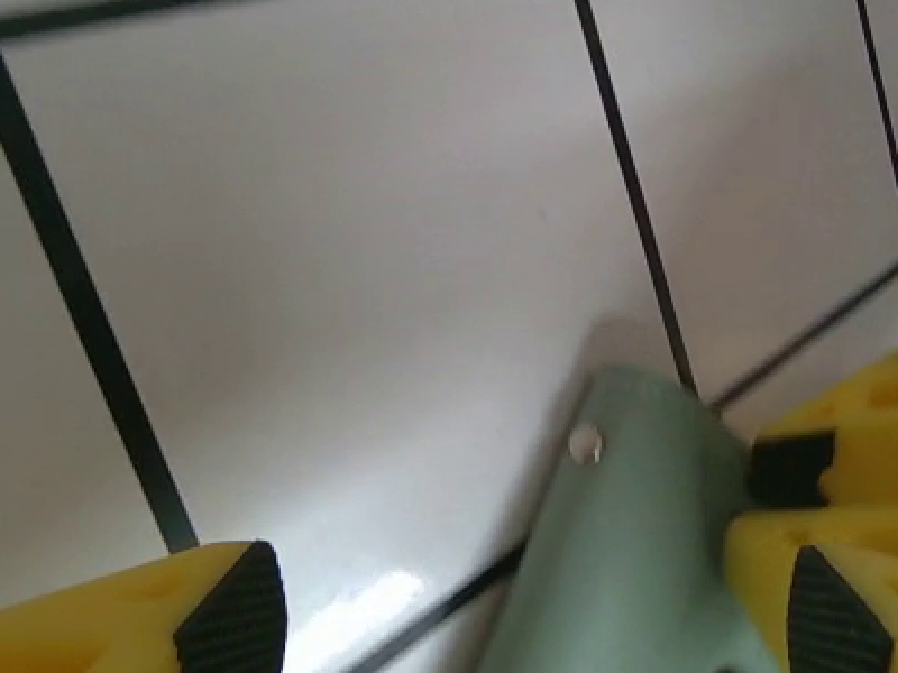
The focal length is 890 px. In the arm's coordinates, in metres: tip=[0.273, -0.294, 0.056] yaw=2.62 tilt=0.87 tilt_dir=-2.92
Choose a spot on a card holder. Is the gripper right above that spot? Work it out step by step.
Card holder: pixel (607, 615)
Spot straight below the gripper: (323, 515)
Offset right in the image ≈ 0.043 m
Offset up in the image ≈ -0.019 m
Image right, in the arm's axes = (cos(yaw), sin(yaw)) = (cos(2.62), sin(2.62)) = (-0.867, 0.498)
Image up, in the arm's axes = (-sin(yaw), cos(yaw)) = (-0.498, -0.867)
Move = offset right × image right + offset up × image up = 0.043 × (-0.867, 0.498) + (-0.019) × (-0.498, -0.867) = (-0.028, 0.038) m
New position = tip + move = (0.273, -0.294) + (-0.028, 0.038) = (0.245, -0.256) m
Distance to move = √((-0.028)² + 0.038²) = 0.047 m
Lined up (within 0.02 m)? 0.047 ≥ 0.02, so no
